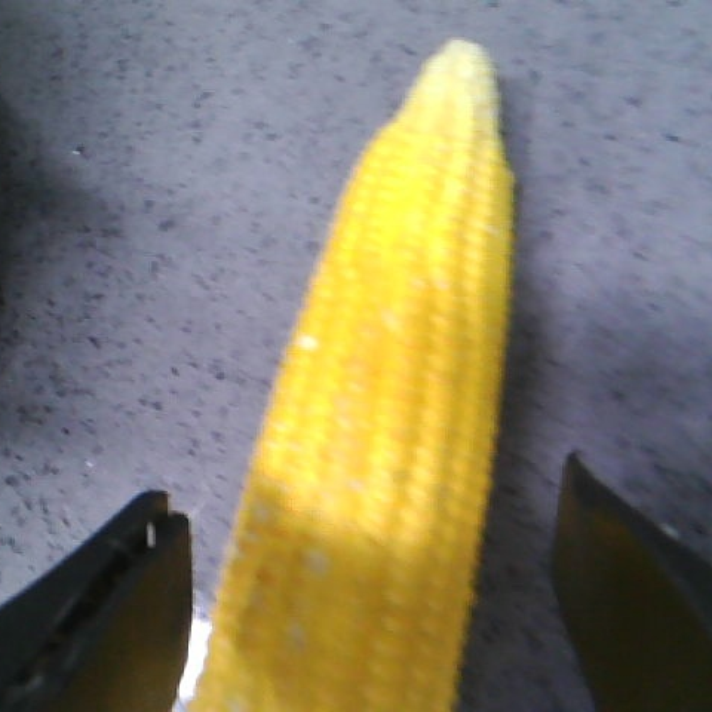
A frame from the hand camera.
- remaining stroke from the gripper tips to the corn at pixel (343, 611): 8 mm
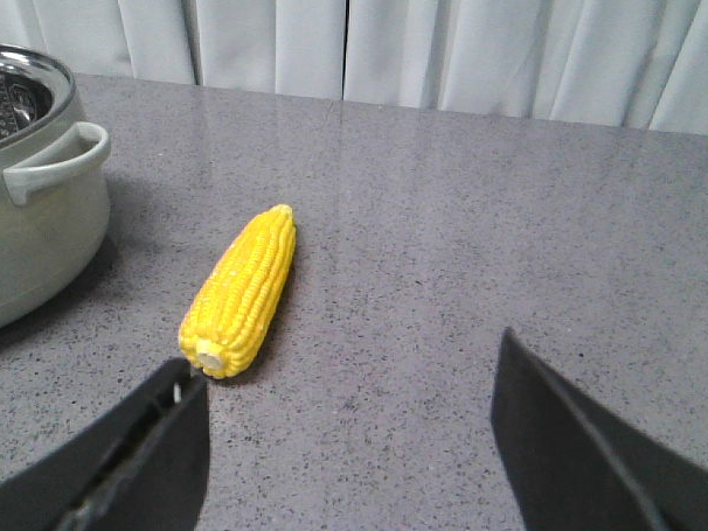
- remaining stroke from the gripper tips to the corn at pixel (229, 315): 214 mm
